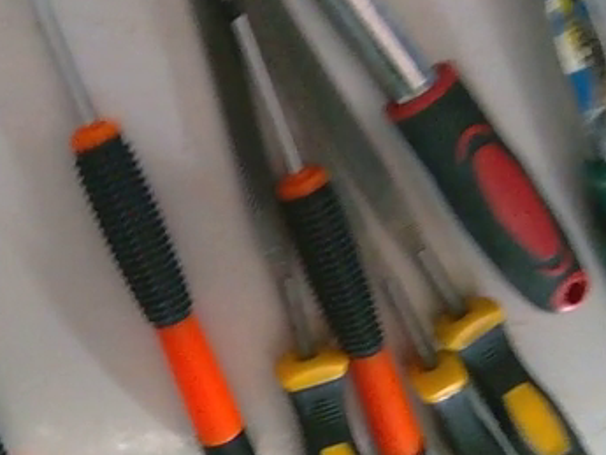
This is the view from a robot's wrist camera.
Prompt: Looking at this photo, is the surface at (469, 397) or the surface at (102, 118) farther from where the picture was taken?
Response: the surface at (469, 397)

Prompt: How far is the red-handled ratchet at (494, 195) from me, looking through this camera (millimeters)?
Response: 154 mm

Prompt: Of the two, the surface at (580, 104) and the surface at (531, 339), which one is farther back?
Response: the surface at (531, 339)

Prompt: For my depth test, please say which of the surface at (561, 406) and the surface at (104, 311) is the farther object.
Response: the surface at (561, 406)

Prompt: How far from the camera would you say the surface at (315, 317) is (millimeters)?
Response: 166 mm

